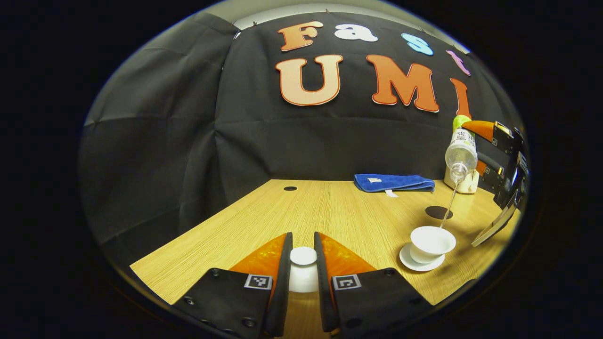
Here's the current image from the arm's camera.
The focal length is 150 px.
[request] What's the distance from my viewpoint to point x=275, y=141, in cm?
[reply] 71.9 centimeters.
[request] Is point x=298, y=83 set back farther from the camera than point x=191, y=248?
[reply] Yes.
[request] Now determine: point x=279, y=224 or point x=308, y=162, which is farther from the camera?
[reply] Point x=308, y=162.
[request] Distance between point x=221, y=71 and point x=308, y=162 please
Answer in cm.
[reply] 74.6 centimeters.
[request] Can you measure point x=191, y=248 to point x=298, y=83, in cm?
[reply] 78.7 centimeters.
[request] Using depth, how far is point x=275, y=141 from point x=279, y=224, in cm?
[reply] 49.4 centimeters.
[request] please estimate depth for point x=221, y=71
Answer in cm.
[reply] 54.1 centimeters.
